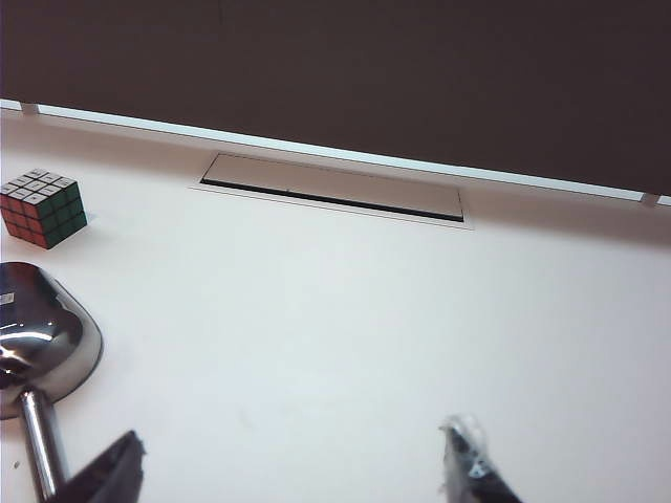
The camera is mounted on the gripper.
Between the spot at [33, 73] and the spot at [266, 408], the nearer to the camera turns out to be the spot at [266, 408].
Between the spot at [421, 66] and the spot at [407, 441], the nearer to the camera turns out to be the spot at [407, 441].
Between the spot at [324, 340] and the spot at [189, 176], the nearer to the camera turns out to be the spot at [324, 340].
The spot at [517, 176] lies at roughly 0.776 m from the camera.
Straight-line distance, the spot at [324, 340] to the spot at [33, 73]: 0.630 m.
